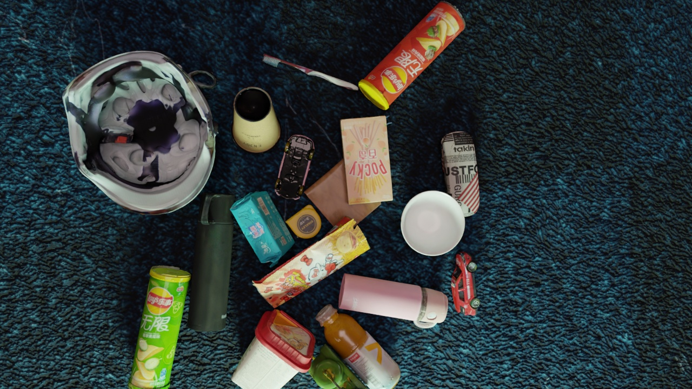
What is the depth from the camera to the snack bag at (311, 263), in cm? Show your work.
Edge pixels: (262, 296), (361, 231)
Physical size across the view ≈ 21.3 cm
Size in pixels = √((361 − 262)² + (296 − 231)²) = 118 px
Focal length ≈ 500 px
Distance = focal length × physical size / size in pixels = 500 × 21.3 / 118 = 90.3 cm
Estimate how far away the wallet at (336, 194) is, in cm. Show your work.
Edge pixels: (321, 176), (361, 221)
Physical size across the view ≈ 11.3 cm
Size in pixels = √((361 − 321)² + (221 − 176)²) = 60 px
Distance = focal length × physical size / size in pixels = 500 × 11.3 / 60 = 94.2 cm
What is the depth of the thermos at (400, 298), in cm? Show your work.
Edge pixels: (340, 287), (447, 312)
Physical size across the view ≈ 20.6 cm
Size in pixels = √((447 − 340)² + (312 − 287)²) = 110 px
Distance = focal length × physical size / size in pixels = 500 × 20.6 / 110 = 93.6 cm
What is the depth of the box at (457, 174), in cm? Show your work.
Edge pixels: (455, 131), (466, 217)
Physical size across the view ≈ 16.3 cm
Size in pixels = √((466 − 455)² + (217 − 131)²) = 87 px
Distance = focal length × physical size / size in pixels = 500 × 16.3 / 87 = 93.7 cm
